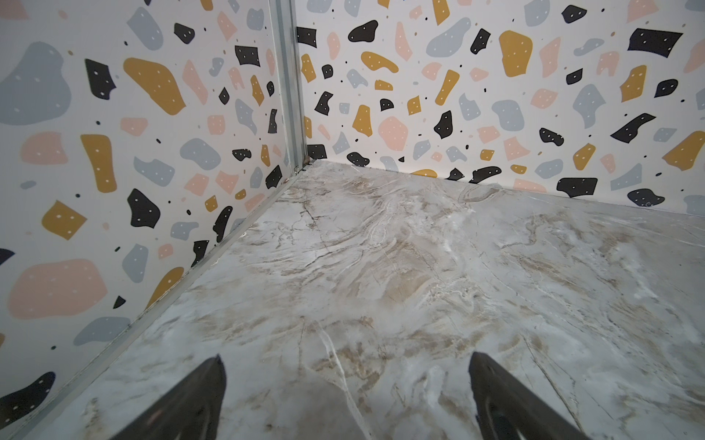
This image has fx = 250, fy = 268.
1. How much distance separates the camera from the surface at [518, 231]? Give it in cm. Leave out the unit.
33.8
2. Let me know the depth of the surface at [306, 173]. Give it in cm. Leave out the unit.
46.6
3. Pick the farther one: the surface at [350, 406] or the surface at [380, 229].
surface at [380, 229]
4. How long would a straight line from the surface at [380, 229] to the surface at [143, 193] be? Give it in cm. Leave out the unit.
28.1
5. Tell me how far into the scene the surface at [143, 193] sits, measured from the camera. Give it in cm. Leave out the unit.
27.2
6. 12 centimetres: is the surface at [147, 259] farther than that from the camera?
Yes
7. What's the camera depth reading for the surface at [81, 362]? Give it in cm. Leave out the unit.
23.9
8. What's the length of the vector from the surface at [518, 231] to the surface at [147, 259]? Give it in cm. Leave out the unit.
47.2
